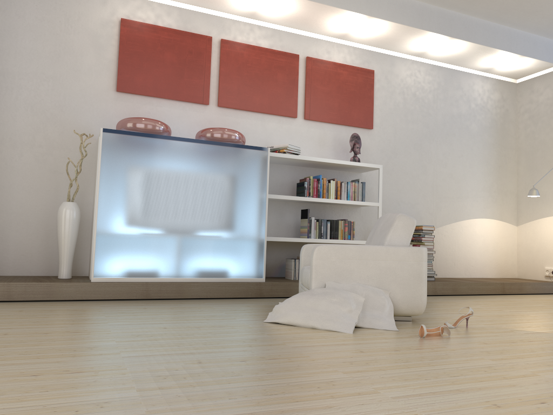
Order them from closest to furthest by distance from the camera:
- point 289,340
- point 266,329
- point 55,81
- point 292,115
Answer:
point 289,340
point 266,329
point 55,81
point 292,115

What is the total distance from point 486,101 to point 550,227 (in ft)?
6.76

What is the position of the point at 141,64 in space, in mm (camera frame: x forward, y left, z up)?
(5171, 1455, 1548)

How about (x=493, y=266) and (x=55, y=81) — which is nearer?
(x=55, y=81)

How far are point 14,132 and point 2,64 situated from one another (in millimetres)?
672

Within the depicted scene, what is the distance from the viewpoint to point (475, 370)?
2.29m

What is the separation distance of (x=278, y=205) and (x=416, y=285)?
8.03ft

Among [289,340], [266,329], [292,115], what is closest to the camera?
[289,340]

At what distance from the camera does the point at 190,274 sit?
4.62m

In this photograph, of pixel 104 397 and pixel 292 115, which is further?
pixel 292 115

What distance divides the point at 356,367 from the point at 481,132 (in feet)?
19.2

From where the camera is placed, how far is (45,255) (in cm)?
474

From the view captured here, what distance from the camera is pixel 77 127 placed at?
16.1 feet

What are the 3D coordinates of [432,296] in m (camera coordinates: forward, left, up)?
(5.63, -1.84, -1.05)

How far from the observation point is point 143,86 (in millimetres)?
5168

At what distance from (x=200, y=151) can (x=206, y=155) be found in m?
0.07

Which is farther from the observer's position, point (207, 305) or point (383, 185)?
point (383, 185)

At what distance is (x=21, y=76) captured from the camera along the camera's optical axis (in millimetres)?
4740

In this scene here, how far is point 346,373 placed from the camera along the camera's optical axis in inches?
85.1

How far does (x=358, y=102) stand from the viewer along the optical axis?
20.5 ft

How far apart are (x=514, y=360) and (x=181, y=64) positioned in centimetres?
437

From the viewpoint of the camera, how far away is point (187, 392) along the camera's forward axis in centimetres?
181

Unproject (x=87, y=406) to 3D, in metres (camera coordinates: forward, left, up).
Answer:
(1.62, 0.64, -0.67)
